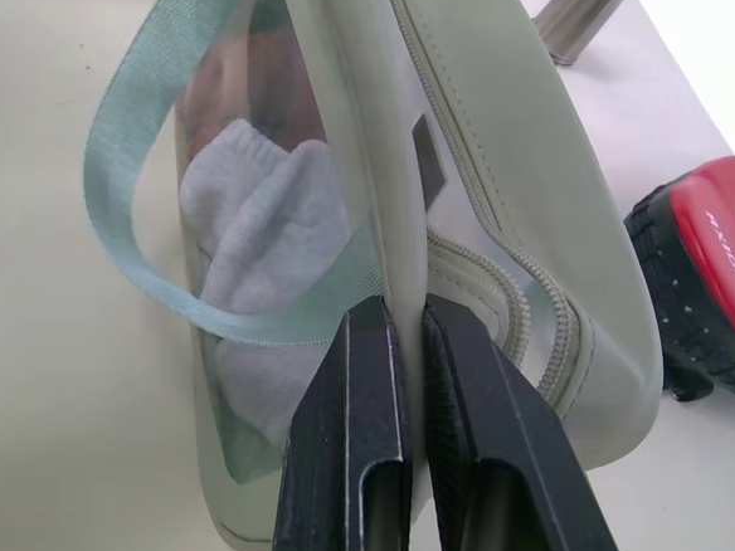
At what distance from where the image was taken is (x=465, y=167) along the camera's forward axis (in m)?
0.120

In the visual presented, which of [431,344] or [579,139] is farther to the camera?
[579,139]

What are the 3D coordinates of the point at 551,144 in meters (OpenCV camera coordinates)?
(0.047, -0.033, 0.128)

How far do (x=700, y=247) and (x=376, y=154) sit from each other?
0.960 ft

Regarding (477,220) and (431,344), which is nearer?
(431,344)

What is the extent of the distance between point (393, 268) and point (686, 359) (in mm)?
311

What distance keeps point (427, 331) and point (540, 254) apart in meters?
0.051

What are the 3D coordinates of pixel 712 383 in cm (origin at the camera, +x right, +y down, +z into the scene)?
(23.6, 7.4, 34.3)

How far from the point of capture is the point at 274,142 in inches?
7.60

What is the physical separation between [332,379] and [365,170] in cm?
4.2

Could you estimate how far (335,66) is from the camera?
0.318 feet

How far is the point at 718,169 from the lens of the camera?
14.70 inches

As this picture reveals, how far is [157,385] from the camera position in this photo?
0.197 metres

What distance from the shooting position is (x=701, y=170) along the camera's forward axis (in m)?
0.365

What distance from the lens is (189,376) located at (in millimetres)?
203

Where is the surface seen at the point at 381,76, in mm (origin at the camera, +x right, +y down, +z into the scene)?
(3, -37, 93)

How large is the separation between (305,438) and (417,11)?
110mm

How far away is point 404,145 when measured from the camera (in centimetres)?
9.2

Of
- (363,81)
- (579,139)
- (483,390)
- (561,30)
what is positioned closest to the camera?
(483,390)

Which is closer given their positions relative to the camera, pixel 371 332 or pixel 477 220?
pixel 371 332

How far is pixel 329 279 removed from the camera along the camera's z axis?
0.114 metres

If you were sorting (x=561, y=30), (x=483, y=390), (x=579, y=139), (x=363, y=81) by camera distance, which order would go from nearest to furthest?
(x=483, y=390) → (x=363, y=81) → (x=579, y=139) → (x=561, y=30)

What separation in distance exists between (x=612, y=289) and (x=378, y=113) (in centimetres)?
6.9
